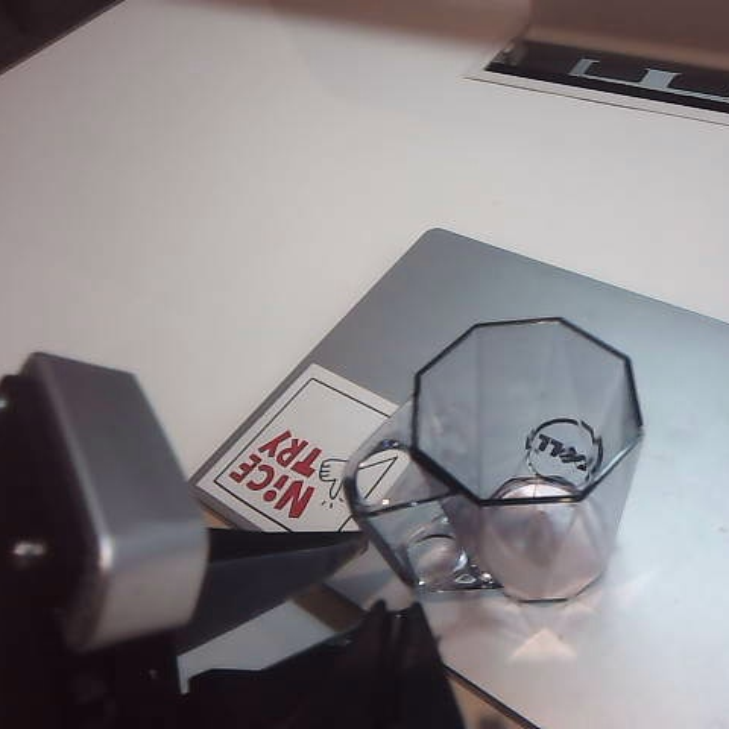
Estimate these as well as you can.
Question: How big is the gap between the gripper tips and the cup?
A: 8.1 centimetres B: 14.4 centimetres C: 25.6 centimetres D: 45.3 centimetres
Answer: C

